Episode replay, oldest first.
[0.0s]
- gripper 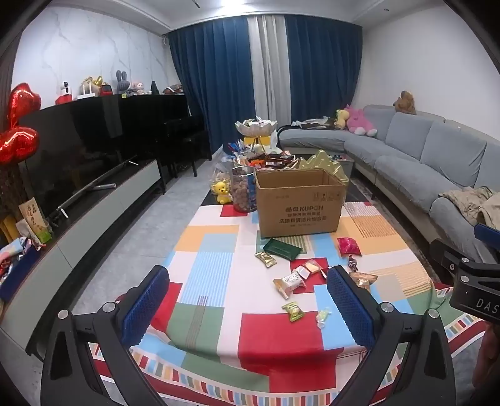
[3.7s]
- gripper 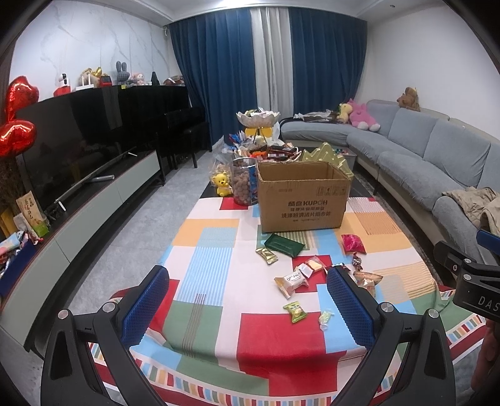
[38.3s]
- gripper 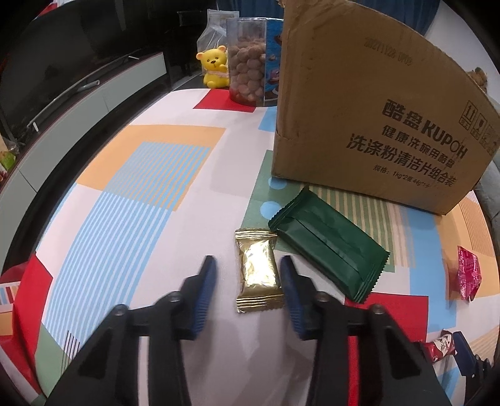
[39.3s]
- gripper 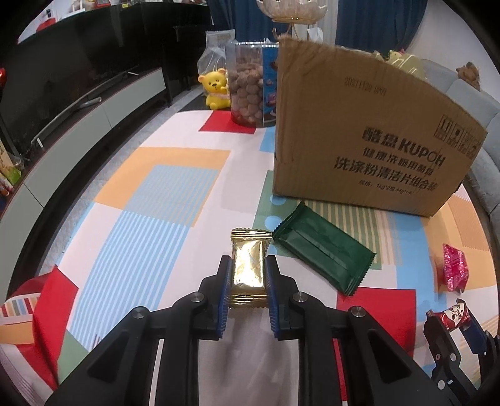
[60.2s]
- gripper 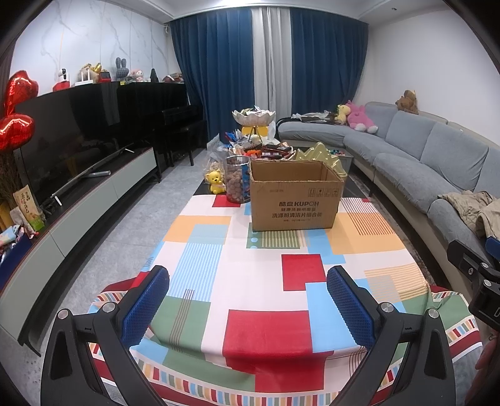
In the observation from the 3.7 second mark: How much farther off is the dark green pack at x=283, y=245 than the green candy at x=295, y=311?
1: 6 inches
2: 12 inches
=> 1
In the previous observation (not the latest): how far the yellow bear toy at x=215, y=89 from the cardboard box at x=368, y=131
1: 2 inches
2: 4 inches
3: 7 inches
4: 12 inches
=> 4
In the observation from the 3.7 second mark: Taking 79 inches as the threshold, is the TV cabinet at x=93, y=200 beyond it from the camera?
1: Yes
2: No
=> 2
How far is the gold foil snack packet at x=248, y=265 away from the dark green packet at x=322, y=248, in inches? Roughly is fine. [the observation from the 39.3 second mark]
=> 3 inches.
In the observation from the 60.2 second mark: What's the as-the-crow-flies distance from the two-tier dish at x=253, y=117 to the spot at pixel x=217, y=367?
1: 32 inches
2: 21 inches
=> 1
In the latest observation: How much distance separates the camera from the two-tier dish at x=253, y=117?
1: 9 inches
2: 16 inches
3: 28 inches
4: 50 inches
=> 3
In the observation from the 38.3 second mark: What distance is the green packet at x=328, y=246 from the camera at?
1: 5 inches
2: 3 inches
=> 1
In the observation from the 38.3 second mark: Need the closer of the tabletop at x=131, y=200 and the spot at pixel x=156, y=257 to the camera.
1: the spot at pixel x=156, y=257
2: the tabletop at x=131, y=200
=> 1
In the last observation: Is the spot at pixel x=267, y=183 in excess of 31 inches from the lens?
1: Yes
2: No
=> 2
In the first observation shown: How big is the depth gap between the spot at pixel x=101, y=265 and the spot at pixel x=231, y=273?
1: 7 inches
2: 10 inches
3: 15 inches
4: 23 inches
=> 4
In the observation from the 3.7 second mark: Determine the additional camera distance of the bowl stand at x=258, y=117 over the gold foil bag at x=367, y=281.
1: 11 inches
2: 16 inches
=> 2
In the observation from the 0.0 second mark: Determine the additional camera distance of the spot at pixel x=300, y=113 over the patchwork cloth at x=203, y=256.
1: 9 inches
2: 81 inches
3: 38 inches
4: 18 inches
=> 2
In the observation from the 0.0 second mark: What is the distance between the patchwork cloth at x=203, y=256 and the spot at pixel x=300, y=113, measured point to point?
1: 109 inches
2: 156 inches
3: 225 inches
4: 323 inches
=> 1
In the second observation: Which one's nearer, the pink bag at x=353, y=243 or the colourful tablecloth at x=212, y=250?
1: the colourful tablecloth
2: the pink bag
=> 2
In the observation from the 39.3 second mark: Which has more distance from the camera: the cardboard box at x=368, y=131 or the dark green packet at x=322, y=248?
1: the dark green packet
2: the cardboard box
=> 1
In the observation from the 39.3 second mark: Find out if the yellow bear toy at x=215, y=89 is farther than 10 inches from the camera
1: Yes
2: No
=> 1
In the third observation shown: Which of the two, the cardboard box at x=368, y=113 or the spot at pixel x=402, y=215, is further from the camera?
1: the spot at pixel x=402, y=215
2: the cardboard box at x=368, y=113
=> 1
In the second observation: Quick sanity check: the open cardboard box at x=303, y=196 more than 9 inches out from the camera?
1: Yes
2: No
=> 1
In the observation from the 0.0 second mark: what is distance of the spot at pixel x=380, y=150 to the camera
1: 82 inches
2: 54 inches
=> 2
